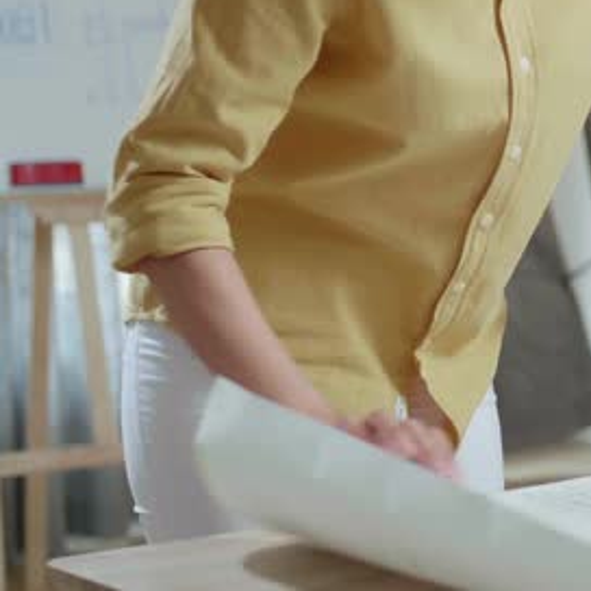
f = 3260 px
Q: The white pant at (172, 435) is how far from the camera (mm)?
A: About 3602 mm.
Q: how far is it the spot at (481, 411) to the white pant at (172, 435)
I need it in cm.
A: About 35.7 cm, straight-line.
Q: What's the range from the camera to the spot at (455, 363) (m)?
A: Looks like 3.694 m.
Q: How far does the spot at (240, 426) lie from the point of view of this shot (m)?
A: It's 3.119 m away.
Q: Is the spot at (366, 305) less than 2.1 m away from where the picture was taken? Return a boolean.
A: false
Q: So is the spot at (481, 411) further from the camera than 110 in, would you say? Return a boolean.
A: true
